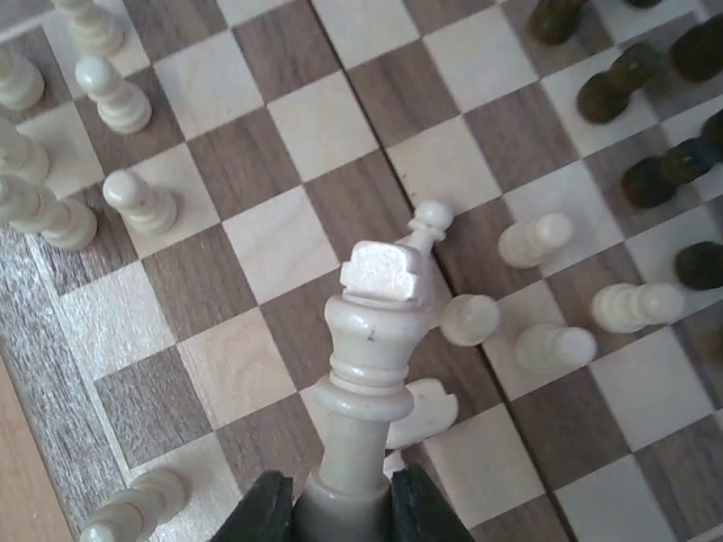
how long the cream pawn at (125, 108) is?
a) 2.7 centimeters
b) 1.5 centimeters
a
camera to the board at (308, 121) distance pls
a) 17.2 centimeters
b) 10.9 centimeters
a
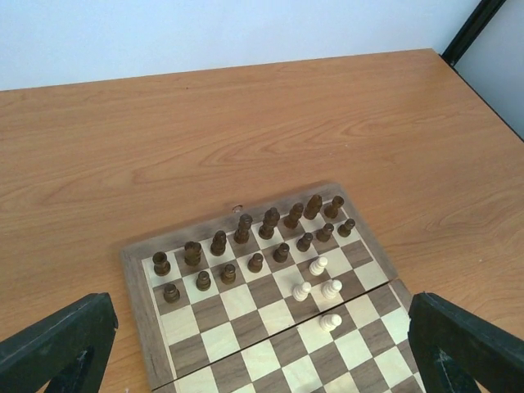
how long the board at (191, 335) is?
a) 19.9 centimeters
b) 9.7 centimeters
c) 28.4 centimeters
d) 13.9 centimeters
c
camera to the board at (191, 335) distance pls
a) 30.4 centimeters
b) 4.4 centimeters
c) 15.9 centimeters
d) 8.4 centimeters
a
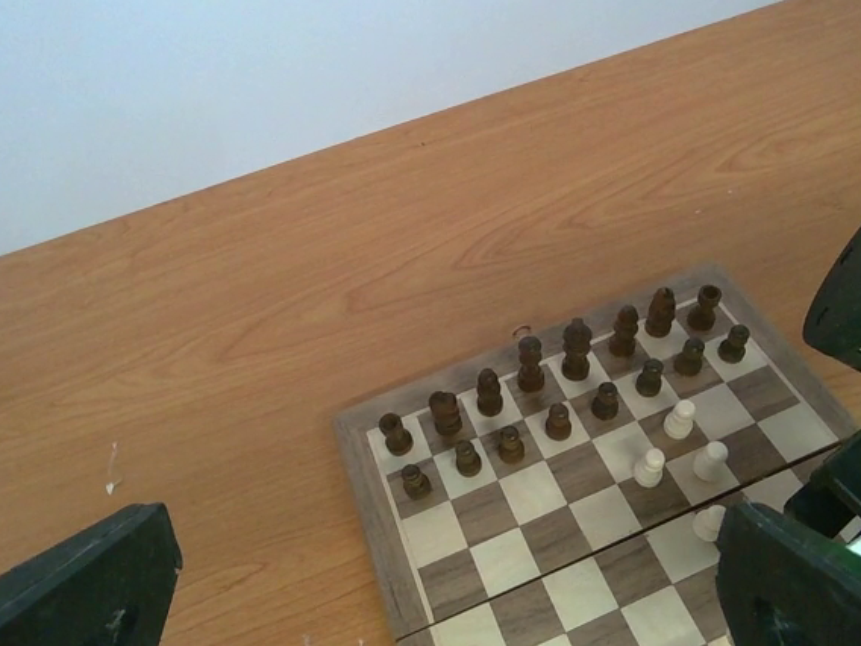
camera to the board at (499, 529) distance pls
a) 20.2 centimeters
b) 54.7 centimeters
c) 33.2 centimeters
c
